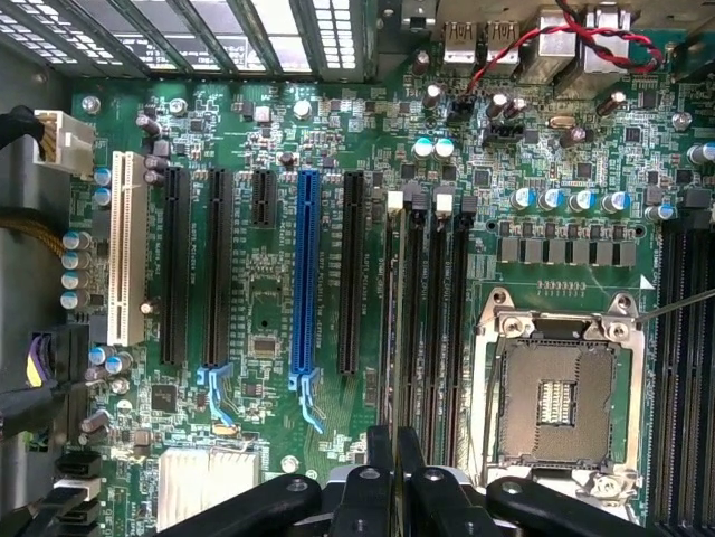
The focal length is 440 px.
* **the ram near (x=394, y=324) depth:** 201 mm
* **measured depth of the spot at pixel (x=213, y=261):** 199 mm
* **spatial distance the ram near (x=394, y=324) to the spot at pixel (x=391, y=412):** 40 mm
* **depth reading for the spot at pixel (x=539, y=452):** 200 mm
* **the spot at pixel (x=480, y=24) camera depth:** 182 mm
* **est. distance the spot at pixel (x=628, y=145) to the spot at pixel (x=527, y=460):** 150 mm
